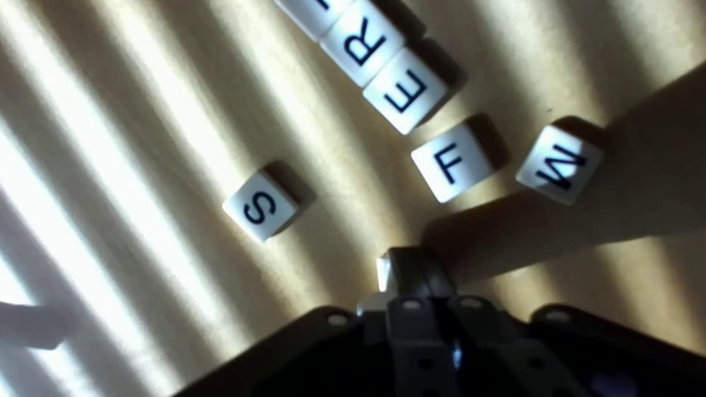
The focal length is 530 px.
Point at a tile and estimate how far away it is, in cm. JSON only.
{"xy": [406, 90], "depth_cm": 15.4}
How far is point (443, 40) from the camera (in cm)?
15.4
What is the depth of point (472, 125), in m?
0.160
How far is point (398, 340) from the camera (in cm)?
10.9
